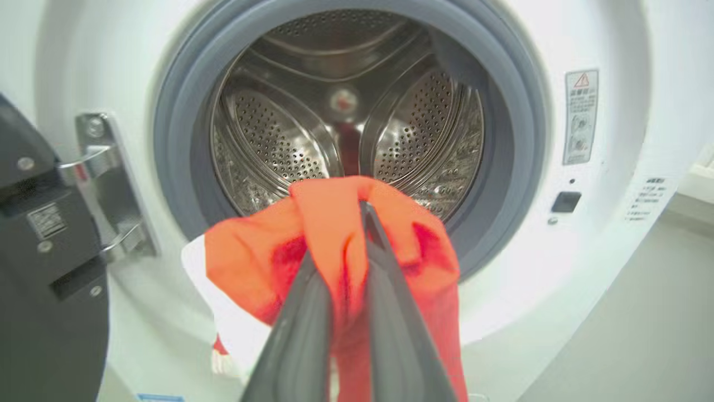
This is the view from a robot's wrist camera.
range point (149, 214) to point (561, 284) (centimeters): 42.6
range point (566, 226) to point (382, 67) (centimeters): 41.8
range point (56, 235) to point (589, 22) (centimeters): 40.1
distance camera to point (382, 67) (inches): 21.2
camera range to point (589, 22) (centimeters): 18.1
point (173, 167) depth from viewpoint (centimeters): 22.7
